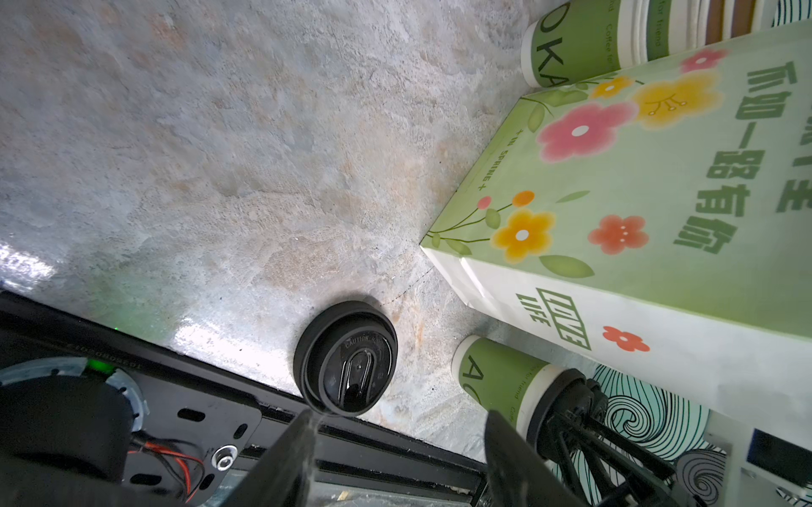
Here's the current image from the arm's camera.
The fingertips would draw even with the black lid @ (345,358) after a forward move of 10.3 centimetres.
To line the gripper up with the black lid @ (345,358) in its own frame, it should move 4.3 centimetres to the left and 7.6 centimetres down.
